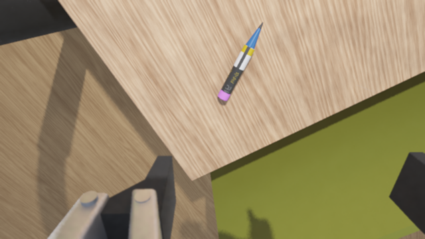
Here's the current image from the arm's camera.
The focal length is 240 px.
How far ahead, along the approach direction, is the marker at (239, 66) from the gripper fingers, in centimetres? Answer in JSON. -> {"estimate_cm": 26.8}
